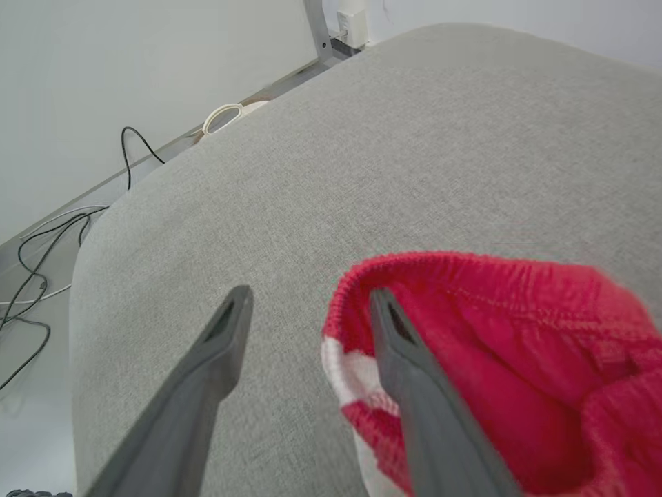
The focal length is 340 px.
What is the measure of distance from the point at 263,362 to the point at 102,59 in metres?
0.85

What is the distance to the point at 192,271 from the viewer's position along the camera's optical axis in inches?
8.03

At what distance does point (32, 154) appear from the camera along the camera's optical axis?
652 millimetres

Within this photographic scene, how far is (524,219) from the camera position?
0.17 m

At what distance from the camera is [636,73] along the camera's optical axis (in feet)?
0.77

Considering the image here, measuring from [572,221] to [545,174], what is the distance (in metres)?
0.03

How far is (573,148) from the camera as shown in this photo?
0.19 metres

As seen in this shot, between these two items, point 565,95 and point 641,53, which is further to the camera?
point 641,53

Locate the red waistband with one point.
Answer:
(529,331)

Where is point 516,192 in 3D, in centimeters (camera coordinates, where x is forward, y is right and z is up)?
(18.1, 9.7, 2.9)

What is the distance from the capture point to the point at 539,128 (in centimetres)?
20.8

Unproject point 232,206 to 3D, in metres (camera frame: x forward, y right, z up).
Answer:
(0.227, -0.067, 0.029)

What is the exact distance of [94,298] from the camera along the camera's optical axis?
0.22m

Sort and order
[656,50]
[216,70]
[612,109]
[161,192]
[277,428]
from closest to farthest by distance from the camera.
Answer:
[277,428] < [612,109] < [161,192] < [656,50] < [216,70]

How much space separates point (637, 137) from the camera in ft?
0.63

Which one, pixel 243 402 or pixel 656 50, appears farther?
pixel 656 50

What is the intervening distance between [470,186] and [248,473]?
0.575ft

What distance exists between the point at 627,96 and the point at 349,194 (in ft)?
0.63
